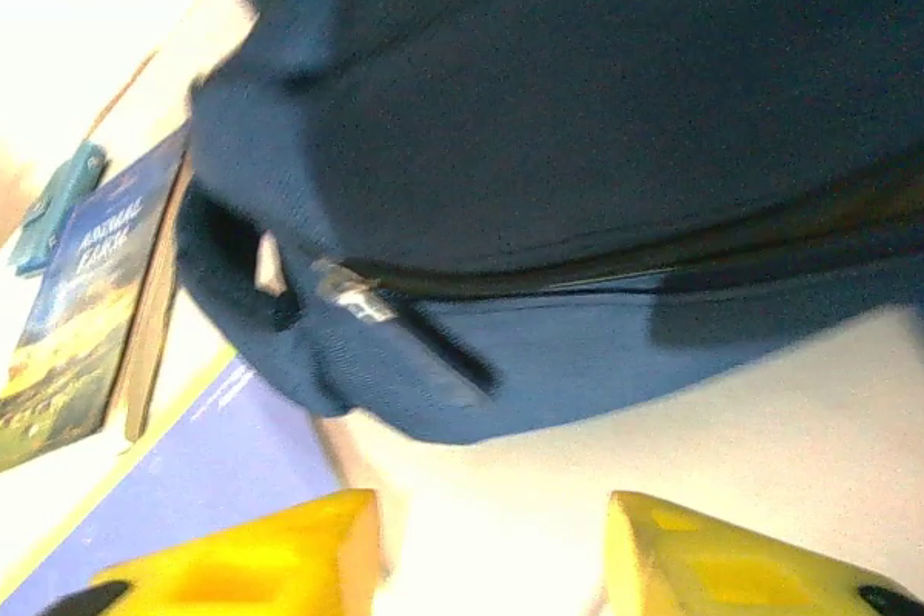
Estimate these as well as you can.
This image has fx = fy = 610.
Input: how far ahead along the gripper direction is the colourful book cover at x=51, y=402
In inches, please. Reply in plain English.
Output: In the pointing direction, the distance still to close between the jaws and the colourful book cover at x=51, y=402 is 7.9 in.
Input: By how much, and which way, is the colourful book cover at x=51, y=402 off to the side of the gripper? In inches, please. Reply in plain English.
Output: Measured sideways from the fingers, the position of the colourful book cover at x=51, y=402 is 9.6 in left.
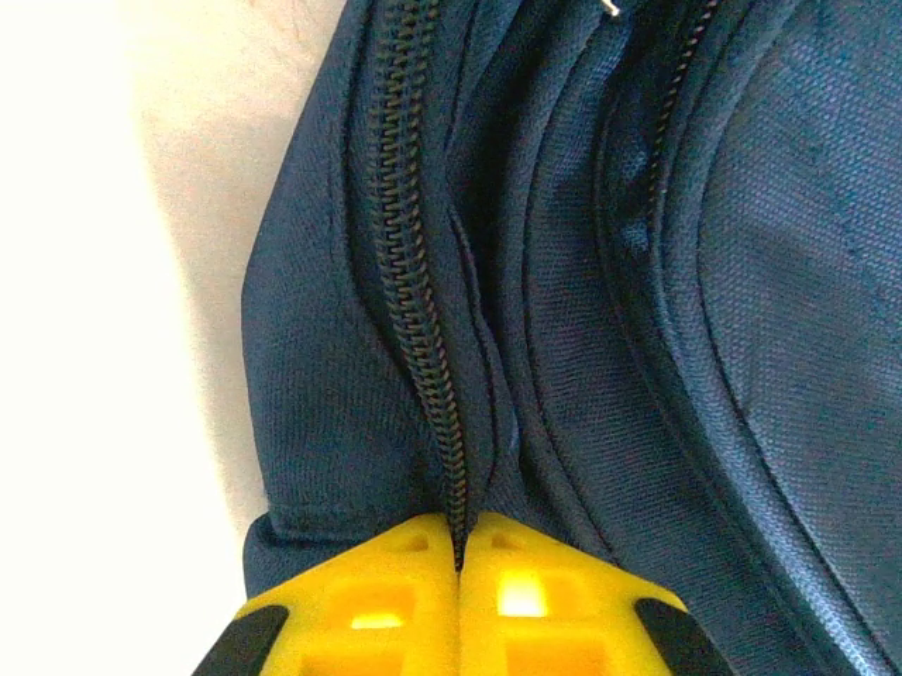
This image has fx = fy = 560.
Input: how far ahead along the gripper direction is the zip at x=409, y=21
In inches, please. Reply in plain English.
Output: In the pointing direction, the distance still to close between the jaws and the zip at x=409, y=21 is 0.8 in.
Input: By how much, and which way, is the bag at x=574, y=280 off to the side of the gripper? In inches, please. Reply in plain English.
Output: Measured sideways from the fingers, the position of the bag is 0.9 in right.
